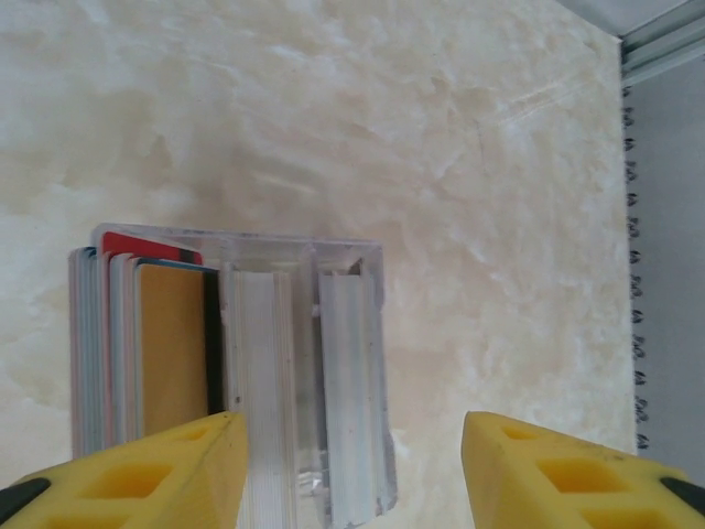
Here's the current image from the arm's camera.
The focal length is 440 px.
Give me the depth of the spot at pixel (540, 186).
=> Approximately 12.1 in
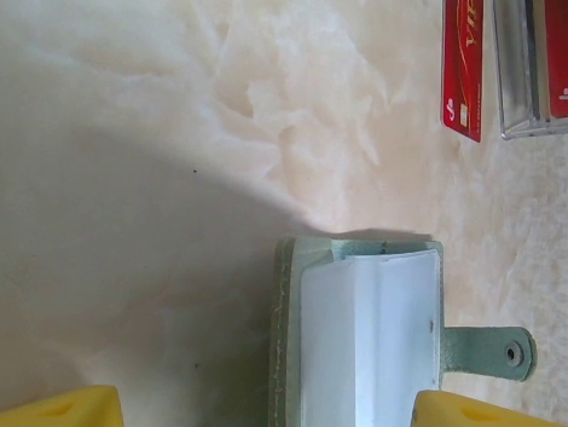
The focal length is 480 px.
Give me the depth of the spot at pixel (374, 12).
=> Approximately 7.3 in
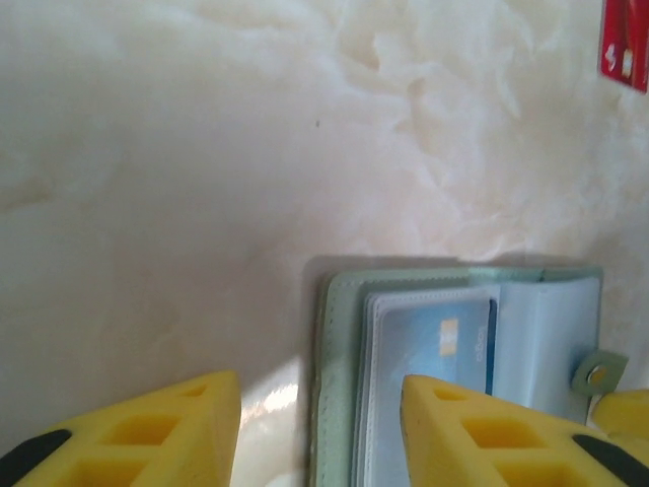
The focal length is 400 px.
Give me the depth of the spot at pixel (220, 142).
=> Approximately 3.5 in
